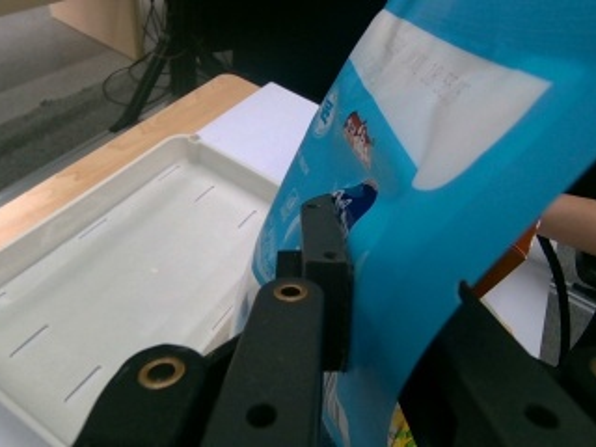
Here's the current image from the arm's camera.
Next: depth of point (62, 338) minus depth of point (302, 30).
-0.942 m
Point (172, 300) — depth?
0.389 m
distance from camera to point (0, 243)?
0.420 m
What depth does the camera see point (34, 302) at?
0.362 m
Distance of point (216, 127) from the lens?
0.578 m
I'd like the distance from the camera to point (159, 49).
1.525 m
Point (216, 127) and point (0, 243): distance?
0.297 m
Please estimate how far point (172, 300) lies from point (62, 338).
0.096 m
